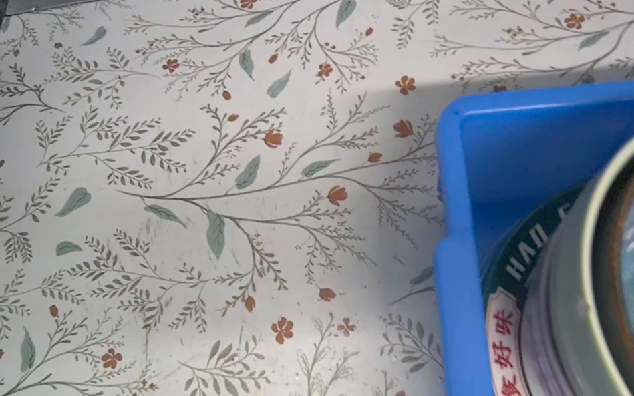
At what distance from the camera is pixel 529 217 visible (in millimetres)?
268

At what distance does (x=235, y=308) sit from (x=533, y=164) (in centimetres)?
21.9

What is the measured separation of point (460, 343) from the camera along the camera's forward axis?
19.9cm

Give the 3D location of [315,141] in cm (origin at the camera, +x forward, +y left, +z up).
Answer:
(37.5, 0.1, 4.0)

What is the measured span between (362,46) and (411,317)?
226mm

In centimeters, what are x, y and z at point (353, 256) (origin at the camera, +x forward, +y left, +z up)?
(32.8, -2.7, -4.2)

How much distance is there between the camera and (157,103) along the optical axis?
41.6cm

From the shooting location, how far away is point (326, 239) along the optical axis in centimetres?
33.6

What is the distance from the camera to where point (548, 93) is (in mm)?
250

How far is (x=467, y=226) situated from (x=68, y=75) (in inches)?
15.62

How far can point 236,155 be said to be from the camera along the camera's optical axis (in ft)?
1.247

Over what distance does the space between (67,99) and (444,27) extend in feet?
1.126

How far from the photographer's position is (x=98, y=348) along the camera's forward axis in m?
0.323

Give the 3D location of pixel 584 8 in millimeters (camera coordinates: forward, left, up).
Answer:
(395, -222, 143)

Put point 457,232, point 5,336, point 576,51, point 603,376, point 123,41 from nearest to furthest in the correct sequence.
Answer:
point 603,376 → point 457,232 → point 5,336 → point 576,51 → point 123,41

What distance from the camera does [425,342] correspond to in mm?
293

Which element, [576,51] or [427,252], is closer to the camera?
[427,252]

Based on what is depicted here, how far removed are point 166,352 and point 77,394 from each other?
69mm

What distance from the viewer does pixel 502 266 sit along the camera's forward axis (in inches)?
10.20

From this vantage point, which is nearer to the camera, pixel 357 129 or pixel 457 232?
pixel 457 232

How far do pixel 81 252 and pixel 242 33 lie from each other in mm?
230

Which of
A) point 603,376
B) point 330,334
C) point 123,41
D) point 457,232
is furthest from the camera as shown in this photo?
point 123,41

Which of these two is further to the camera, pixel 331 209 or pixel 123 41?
pixel 123 41
